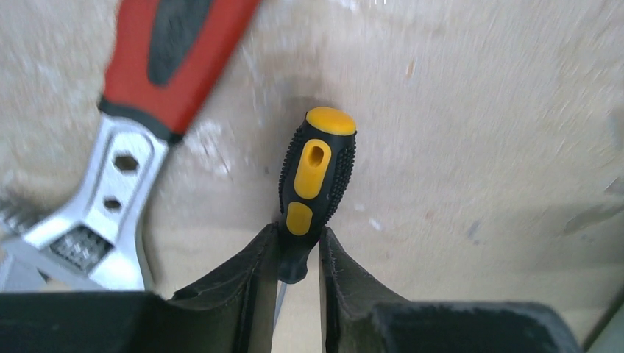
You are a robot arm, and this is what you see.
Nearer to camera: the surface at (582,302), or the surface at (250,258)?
The surface at (250,258)
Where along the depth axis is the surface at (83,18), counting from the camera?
3.9 in
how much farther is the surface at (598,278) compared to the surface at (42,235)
2.7 in
